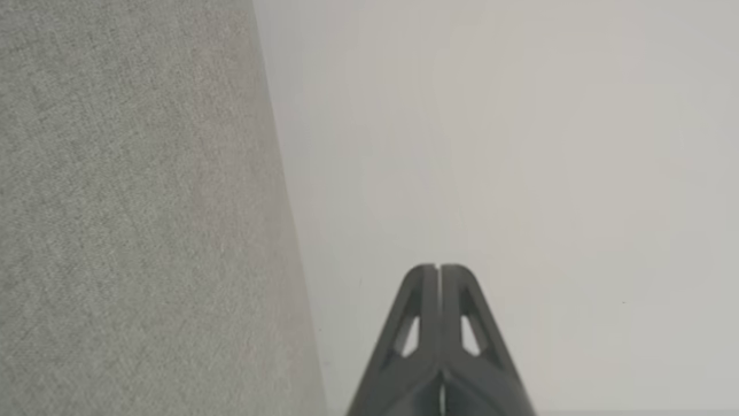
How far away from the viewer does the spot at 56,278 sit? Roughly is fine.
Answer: 199 mm
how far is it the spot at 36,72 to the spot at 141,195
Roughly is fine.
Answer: 65 mm
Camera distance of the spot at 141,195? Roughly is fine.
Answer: 240 mm
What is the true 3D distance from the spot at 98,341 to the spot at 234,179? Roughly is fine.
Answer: 124 mm
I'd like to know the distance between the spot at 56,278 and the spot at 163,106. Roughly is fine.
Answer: 90 mm
